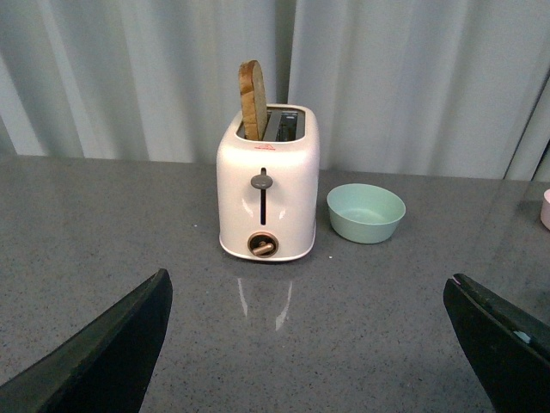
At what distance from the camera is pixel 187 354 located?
0.351m

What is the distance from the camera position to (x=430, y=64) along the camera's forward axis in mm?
619

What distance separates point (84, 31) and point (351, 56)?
49.2 centimetres

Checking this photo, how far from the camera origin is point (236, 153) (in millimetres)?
399

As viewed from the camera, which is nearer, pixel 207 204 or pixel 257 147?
pixel 257 147

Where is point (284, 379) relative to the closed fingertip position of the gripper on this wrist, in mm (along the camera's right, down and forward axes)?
(0, 141, 229)

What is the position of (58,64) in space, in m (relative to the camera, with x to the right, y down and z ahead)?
(-0.409, -0.276, 0.641)

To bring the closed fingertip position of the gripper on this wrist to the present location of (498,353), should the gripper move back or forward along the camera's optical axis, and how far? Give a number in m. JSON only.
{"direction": "back", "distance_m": 0.022}

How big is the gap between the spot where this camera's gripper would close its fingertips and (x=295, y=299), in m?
0.330

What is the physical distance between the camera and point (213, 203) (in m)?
0.616

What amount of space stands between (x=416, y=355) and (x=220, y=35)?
0.570 metres

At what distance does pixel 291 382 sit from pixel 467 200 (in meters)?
0.515

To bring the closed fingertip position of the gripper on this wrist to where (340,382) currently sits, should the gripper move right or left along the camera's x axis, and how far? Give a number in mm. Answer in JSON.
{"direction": "right", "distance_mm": 55}

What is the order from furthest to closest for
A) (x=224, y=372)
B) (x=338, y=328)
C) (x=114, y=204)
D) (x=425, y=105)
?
(x=425, y=105) → (x=114, y=204) → (x=338, y=328) → (x=224, y=372)

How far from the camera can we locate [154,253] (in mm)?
492

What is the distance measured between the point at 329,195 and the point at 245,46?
0.982ft

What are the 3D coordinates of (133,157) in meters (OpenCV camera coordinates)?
(-0.324, -0.125, 0.785)

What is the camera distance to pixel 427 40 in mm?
596

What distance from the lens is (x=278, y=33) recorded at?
1.979ft

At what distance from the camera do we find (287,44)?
2.015 feet

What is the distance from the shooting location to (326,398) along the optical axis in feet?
1.029

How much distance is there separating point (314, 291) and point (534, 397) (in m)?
0.368

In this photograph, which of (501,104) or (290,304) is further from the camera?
(501,104)

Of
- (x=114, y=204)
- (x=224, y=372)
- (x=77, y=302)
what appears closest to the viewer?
(x=224, y=372)

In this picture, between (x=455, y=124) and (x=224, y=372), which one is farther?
(x=455, y=124)

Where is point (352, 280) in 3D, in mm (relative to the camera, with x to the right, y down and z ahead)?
(103, 91, 450)
